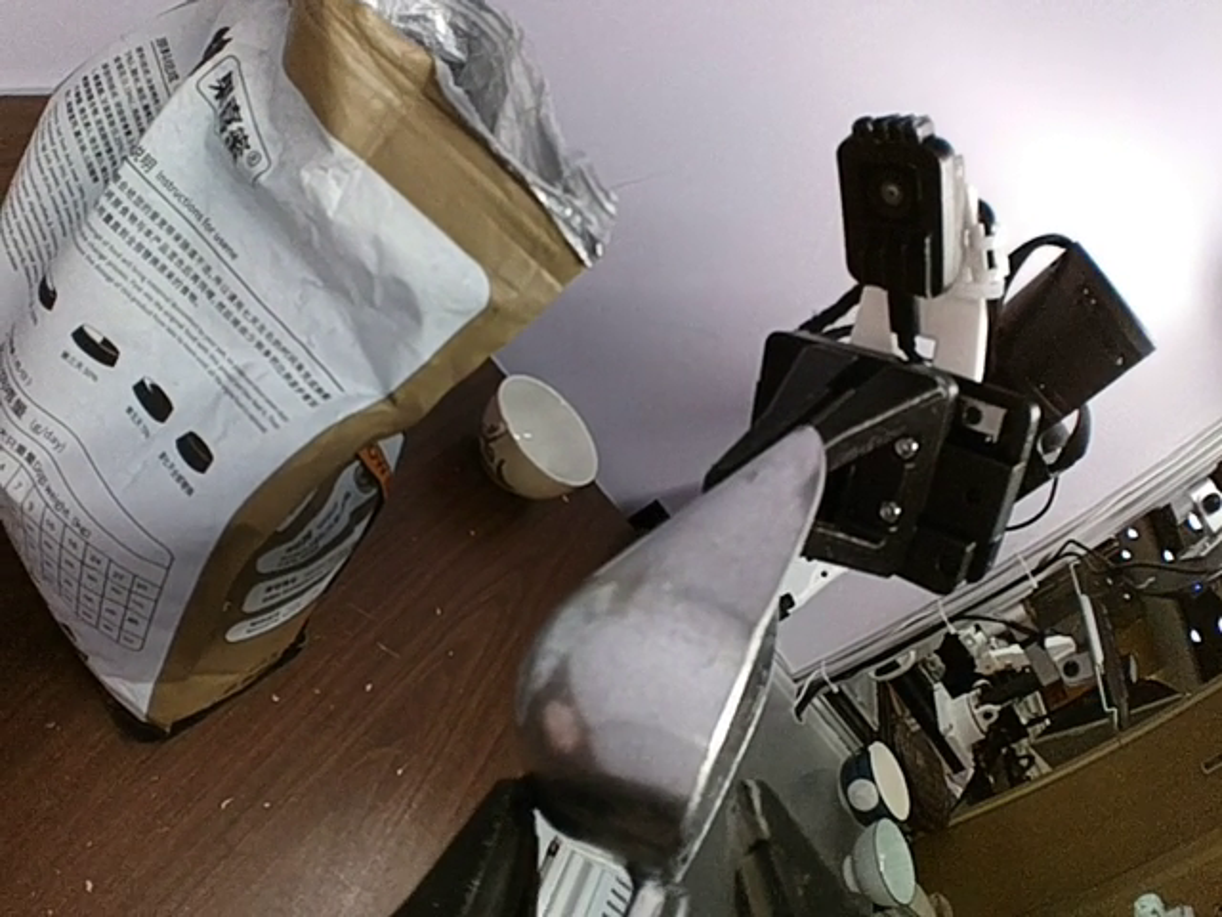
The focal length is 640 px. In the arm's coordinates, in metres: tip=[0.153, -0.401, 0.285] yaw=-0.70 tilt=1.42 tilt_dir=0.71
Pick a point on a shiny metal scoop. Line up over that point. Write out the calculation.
Shiny metal scoop: pixel (642, 686)
Where the gripper would land: (213, 914)
Offset right in the image ≈ -0.023 m (measured in the arm's xy plane; from this camera angle, the point appears right of the landing spot)
Offset up in the image ≈ 0.001 m
Image right, in the arm's axes = (cos(yaw), sin(yaw)) = (cos(-0.70), sin(-0.70)) = (0.765, -0.644)
Image up, in the arm's axes = (-sin(yaw), cos(yaw)) = (0.644, 0.765)
Move = offset right · image right + offset up · image up = -0.023 · (0.765, -0.644) + 0.001 · (0.644, 0.765) = (-0.017, 0.016) m
New position = tip + move = (0.153, -0.401) + (-0.017, 0.016) = (0.136, -0.385) m
Distance to move = √((-0.017)² + 0.016²) = 0.023 m
Lined up to begin with (within 0.02 m)? 0.023 ≥ 0.02, so no
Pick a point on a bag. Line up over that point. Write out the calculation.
Bag: pixel (287, 214)
Where the gripper would land: (213, 914)
Offset right in the image ≈ -0.114 m (measured in the arm's xy plane; from this camera angle, the point appears right of the landing spot)
Offset up in the image ≈ 0.116 m
Image right, in the arm's axes = (cos(yaw), sin(yaw)) = (cos(-0.70), sin(-0.70)) = (0.765, -0.644)
Image up, in the arm's axes = (-sin(yaw), cos(yaw)) = (0.644, 0.765)
Move = offset right · image right + offset up · image up = -0.114 · (0.765, -0.644) + 0.116 · (0.644, 0.765) = (-0.013, 0.162) m
New position = tip + move = (0.153, -0.401) + (-0.013, 0.162) = (0.140, -0.239) m
Distance to move = √((-0.013)² + 0.162²) = 0.163 m
Lined up to begin with (within 0.02 m)? 0.163 ≥ 0.02, so no
